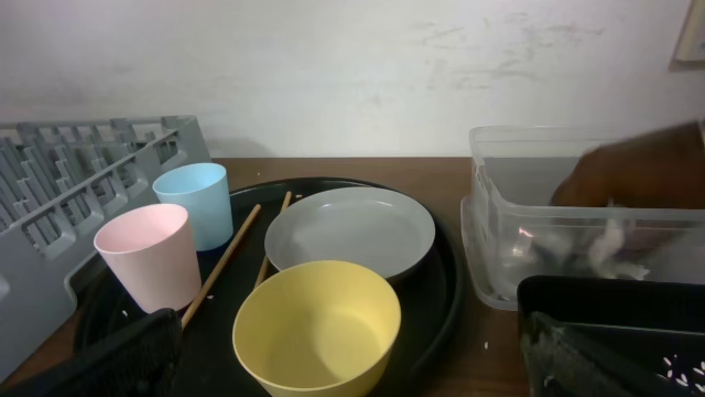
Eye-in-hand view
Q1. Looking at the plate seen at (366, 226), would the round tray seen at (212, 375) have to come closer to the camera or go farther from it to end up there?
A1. Farther.

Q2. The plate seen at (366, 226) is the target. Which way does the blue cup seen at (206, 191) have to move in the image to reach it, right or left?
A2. Right.

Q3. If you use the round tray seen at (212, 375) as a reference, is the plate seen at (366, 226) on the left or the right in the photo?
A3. Right.

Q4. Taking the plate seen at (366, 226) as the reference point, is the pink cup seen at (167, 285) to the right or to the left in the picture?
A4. Left.

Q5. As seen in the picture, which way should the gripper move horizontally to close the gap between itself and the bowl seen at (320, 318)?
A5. Left.

